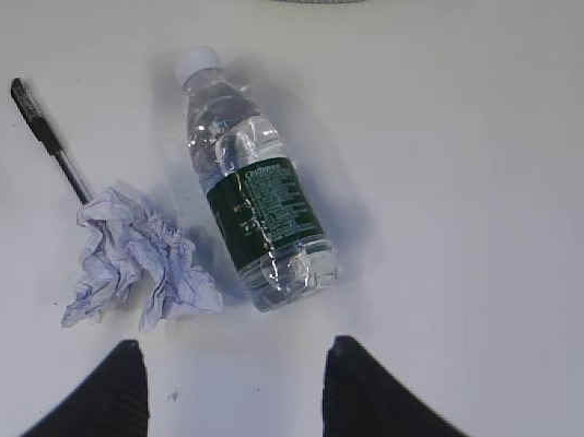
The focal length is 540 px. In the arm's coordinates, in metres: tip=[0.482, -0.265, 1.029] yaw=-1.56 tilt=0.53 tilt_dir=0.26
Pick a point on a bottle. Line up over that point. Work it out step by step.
Bottle: pixel (281, 251)
Spot straight below the gripper: (274, 311)
Offset right in the image ~ 0.006 m
Offset up in the image ~ 0.035 m
Image right, in the arm's axes = (cos(yaw), sin(yaw)) = (cos(-1.56), sin(-1.56)) = (0.011, -1.000)
Image up, in the arm's axes = (-sin(yaw), cos(yaw)) = (1.000, 0.011)
Move = offset right * image right + offset up * image up = 0.006 * (0.011, -1.000) + 0.035 * (1.000, 0.011) = (0.035, -0.006) m
New position = tip + move = (0.482, -0.265) + (0.035, -0.006) = (0.517, -0.271) m
Distance to move = sqrt(0.035**2 + (-0.006)**2) = 0.036 m
Lined up before the move (within 0.02 m)? 0.036 >= 0.02, so no
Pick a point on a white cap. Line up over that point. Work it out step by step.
White cap: pixel (198, 59)
Spot straight below the gripper: (274, 311)
Offset right in the image ~ -0.047 m
Offset up in the image ~ 0.165 m
Image right, in the arm's axes = (cos(yaw), sin(yaw)) = (cos(-1.56), sin(-1.56)) = (0.011, -1.000)
Image up, in the arm's axes = (-sin(yaw), cos(yaw)) = (1.000, 0.011)
Move = offset right * image right + offset up * image up = -0.047 * (0.011, -1.000) + 0.165 * (1.000, 0.011) = (0.164, 0.049) m
New position = tip + move = (0.482, -0.265) + (0.164, 0.049) = (0.646, -0.216) m
Distance to move = sqrt(0.164**2 + 0.049**2) = 0.171 m
Lined up before the move (within 0.02 m)? 0.171 >= 0.02, so no
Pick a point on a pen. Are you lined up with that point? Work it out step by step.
Pen: pixel (28, 108)
Spot straight below the gripper: (274, 311)
Offset right in the image ~ -0.182 m
Offset up in the image ~ 0.149 m
Image right, in the arm's axes = (cos(yaw), sin(yaw)) = (cos(-1.56), sin(-1.56)) = (0.011, -1.000)
Image up, in the arm's axes = (-sin(yaw), cos(yaw)) = (1.000, 0.011)
Move = offset right * image right + offset up * image up = -0.182 * (0.011, -1.000) + 0.149 * (1.000, 0.011) = (0.147, 0.184) m
New position = tip + move = (0.482, -0.265) + (0.147, 0.184) = (0.629, -0.081) m
Distance to move = sqrt(0.147**2 + 0.184**2) = 0.236 m
Lined up (within 0.02 m)? 0.236 >= 0.02, so no
